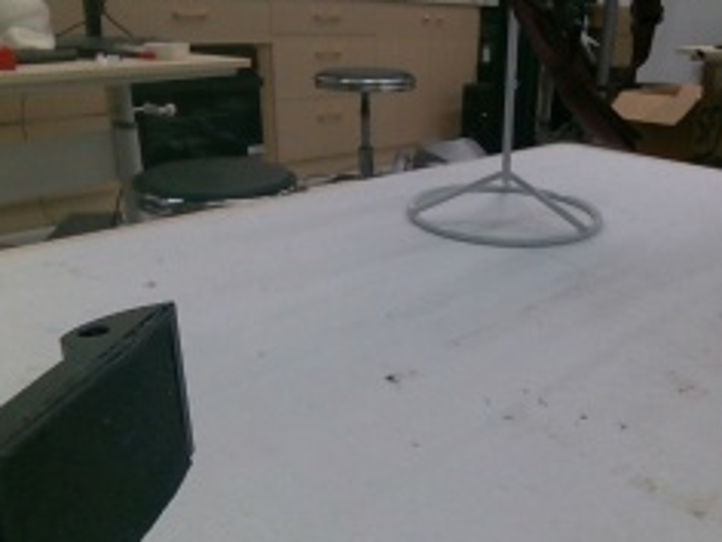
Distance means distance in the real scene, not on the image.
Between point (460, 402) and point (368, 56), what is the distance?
302.8 cm

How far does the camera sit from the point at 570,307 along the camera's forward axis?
0.322 metres

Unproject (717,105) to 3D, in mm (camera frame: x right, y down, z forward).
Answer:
(1271, -591, 2254)

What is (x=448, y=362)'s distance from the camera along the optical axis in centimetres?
27.3

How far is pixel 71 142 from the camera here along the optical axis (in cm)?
187.4

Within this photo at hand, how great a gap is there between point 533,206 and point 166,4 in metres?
2.384

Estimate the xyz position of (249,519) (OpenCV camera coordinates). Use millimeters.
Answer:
(-31, 71, 193)

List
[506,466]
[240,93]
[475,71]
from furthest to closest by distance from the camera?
[475,71] → [240,93] → [506,466]

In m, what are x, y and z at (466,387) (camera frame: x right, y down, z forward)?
(0.042, 0.045, 0.255)

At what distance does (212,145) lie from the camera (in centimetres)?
289.7

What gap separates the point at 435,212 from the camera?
1.564 ft

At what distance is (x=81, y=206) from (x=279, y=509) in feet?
8.124

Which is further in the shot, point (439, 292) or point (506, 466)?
point (439, 292)

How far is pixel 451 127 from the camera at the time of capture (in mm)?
3464

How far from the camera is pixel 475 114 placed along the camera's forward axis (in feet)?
10.582

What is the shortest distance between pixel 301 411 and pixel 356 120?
2994 millimetres

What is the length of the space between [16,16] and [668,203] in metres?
1.643

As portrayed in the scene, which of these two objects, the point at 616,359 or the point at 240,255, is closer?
the point at 616,359

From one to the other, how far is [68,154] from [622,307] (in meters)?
1.818

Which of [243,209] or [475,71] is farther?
[475,71]

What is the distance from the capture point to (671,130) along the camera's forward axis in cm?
214.2

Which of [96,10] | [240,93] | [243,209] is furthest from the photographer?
[240,93]

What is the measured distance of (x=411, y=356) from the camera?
27.9 centimetres
